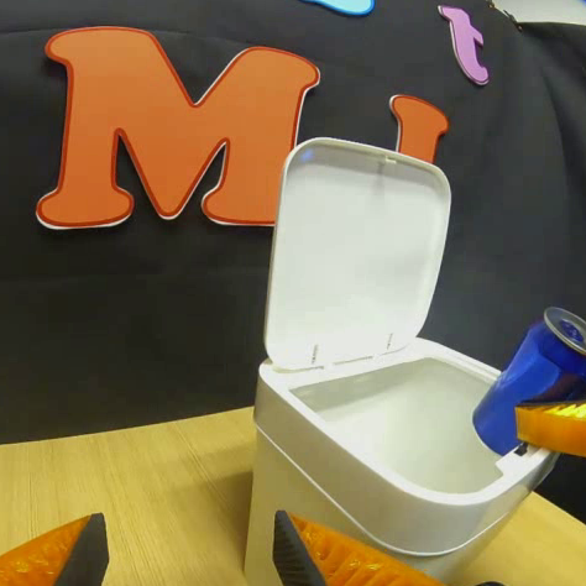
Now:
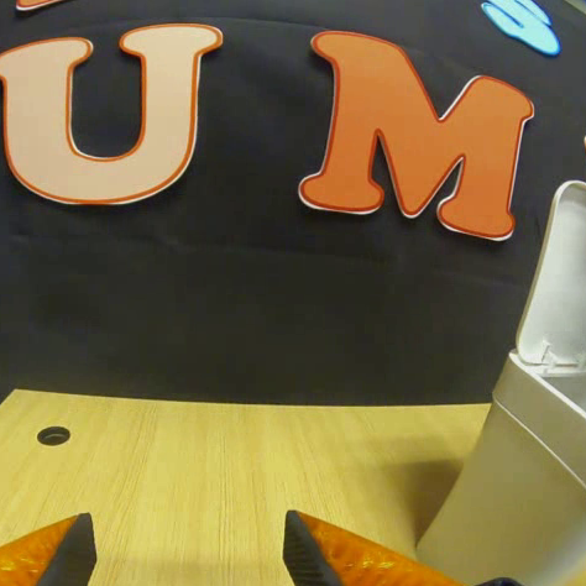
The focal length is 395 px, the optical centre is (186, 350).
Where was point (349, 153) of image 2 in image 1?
[87, 162]
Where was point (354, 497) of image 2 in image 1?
[168, 523]
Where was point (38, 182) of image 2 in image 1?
out of view
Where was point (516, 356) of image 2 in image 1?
[269, 367]
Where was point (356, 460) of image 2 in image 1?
[170, 481]
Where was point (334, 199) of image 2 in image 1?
[76, 215]
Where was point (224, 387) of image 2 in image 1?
[17, 426]
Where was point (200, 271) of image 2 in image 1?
out of view
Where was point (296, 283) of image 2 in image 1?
[54, 310]
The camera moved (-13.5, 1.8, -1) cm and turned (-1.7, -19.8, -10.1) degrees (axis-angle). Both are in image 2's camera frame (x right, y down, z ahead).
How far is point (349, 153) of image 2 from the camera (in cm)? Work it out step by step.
Same point in image 1: (87, 162)
Lens distortion: too large to triangulate
Depth by eye ≈ 41.9 cm
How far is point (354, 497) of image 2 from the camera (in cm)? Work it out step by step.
Same point in image 1: (168, 523)
Lens distortion: too large to triangulate
Depth by eye ≈ 47.5 cm
